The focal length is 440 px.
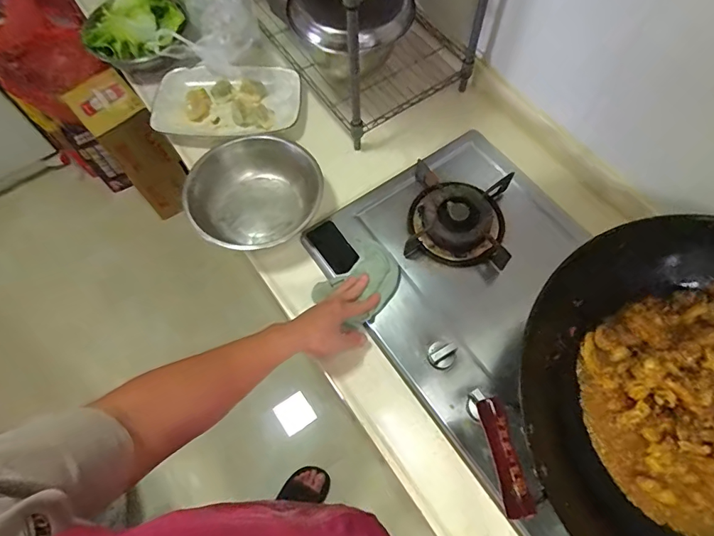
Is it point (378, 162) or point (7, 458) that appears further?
point (378, 162)

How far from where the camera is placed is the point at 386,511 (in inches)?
48.75

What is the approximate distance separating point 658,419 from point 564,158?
0.459 m

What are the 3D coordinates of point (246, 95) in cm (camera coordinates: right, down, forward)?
(-23.0, -35.6, 90.4)

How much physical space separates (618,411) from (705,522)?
136mm

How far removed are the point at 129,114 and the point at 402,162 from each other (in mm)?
884

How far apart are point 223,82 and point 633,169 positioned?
2.536 feet

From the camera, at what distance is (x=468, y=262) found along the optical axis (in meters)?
0.735

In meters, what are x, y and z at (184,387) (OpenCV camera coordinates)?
(-0.180, 0.123, 0.454)

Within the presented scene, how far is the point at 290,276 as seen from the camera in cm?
75.9

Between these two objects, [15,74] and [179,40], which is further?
[15,74]

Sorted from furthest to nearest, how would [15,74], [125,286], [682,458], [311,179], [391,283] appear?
[125,286] > [15,74] > [311,179] > [391,283] > [682,458]

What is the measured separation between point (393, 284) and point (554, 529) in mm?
395

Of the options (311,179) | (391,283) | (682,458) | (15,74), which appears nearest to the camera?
(682,458)

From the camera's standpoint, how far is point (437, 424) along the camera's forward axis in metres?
0.650

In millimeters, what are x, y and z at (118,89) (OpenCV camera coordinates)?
(-685, -510, 1250)

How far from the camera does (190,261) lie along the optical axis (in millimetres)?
1837

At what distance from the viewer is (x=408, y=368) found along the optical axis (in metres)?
0.693

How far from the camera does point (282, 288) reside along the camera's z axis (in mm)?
756

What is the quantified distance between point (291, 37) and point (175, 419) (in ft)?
2.625

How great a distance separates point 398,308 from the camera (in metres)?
0.715

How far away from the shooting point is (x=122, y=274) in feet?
6.222

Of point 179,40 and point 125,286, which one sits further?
point 125,286
